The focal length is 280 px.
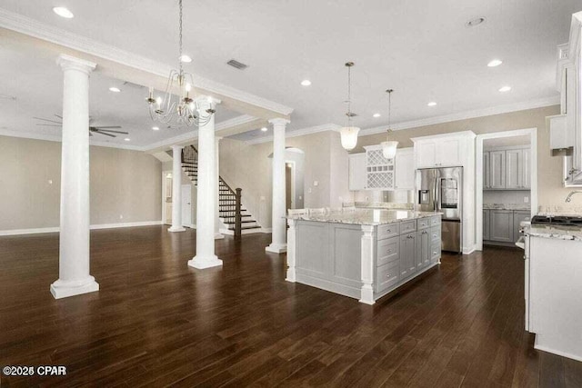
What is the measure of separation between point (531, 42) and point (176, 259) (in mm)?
6230

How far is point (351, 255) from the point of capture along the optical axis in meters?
3.44

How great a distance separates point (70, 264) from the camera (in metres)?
3.45

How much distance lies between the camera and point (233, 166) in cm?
1027

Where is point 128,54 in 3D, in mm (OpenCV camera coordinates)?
(-2129, -1825, 3736)

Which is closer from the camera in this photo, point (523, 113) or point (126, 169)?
point (523, 113)

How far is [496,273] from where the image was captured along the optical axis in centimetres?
446

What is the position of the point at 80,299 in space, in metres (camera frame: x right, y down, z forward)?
(-2.46, 1.23, 3.33)

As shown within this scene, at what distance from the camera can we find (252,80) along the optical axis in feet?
15.1

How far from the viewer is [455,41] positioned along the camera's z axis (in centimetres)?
343

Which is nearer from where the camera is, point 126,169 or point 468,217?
point 468,217

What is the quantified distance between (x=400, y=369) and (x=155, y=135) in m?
9.43

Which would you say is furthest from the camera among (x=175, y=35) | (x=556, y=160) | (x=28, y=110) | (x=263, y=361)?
(x=28, y=110)

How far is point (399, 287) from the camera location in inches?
150

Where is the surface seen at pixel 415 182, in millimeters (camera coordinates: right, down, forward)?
(2833, -270, 6500)

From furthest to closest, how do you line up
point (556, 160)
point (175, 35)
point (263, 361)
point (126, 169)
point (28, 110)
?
point (126, 169) → point (28, 110) → point (556, 160) → point (175, 35) → point (263, 361)

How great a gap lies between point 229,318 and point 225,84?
3677 millimetres

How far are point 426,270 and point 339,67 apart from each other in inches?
135

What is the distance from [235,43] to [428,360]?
12.4 ft

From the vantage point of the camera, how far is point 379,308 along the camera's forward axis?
310 centimetres

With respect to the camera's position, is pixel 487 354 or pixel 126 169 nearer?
pixel 487 354

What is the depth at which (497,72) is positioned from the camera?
430cm

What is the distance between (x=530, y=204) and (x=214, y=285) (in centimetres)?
658
